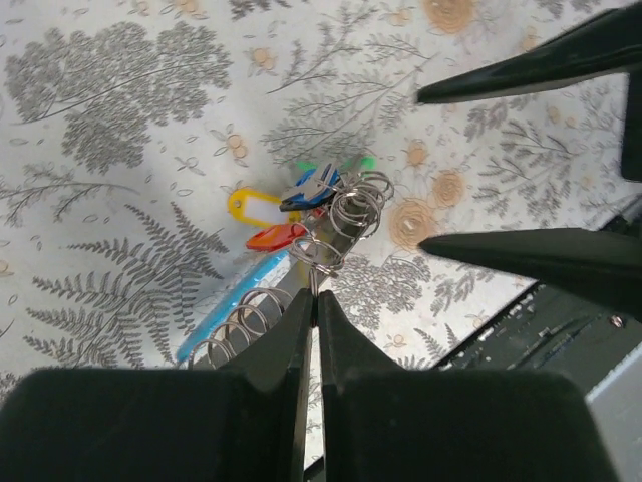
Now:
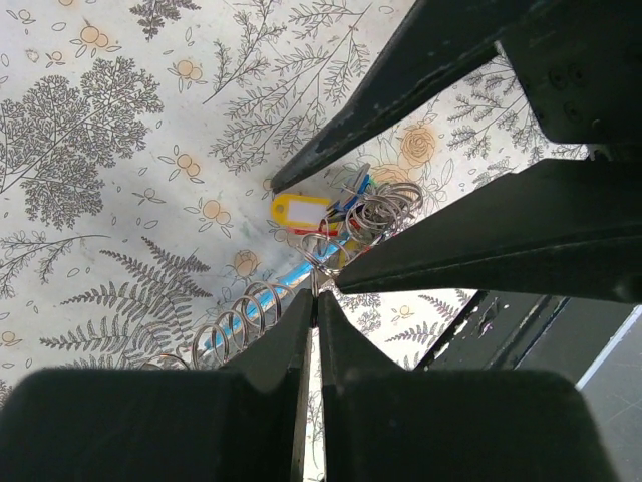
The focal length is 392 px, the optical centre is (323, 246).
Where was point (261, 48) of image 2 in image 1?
[334, 60]
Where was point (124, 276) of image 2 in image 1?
[142, 236]
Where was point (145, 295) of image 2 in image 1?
[157, 261]
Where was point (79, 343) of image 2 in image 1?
[73, 293]
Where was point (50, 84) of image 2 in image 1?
[127, 30]
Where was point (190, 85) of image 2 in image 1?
[260, 73]
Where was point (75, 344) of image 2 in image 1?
[69, 293]
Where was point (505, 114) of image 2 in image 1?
[525, 184]
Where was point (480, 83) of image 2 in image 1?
[512, 151]
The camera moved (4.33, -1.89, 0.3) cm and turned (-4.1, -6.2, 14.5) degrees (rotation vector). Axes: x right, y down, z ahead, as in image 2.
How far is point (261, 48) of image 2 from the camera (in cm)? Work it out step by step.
Same point in image 1: (334, 60)
Lens distortion: small
Without the rotation = (334, 60) rotated by (4.1, 6.2, -14.5) degrees = (325, 22)
Shift in x = 325 − 261 = 64 px
Pixels from centre = 325 − 323 = 2 px
Depth = (focal length × move right − pixels from centre × move ahead) ÷ shift = (392 × 4.33 − 2 × 0.3) ÷ 64 = (1697.36 − 0.6) ÷ 64 = 1696.76 ÷ 64 = 26.5 cm
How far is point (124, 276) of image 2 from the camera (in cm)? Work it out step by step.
Same point in image 1: (142, 236)
Lens distortion: small
Without the rotation = (142, 236) rotated by (4.1, 6.2, -14.5) degrees = (190, 248)
Shift in x = 190 − 124 = 66 px
Pixels from centre = 190 − 323 = -133 px
Depth = (focal length × move right − pixels from centre × move ahead) ÷ shift = (392 × 4.33 − (-133) × 0.3) ÷ 66 = (1697.36 − (-39.9)) ÷ 66 = 1737.26 ÷ 66 = 26.3 cm
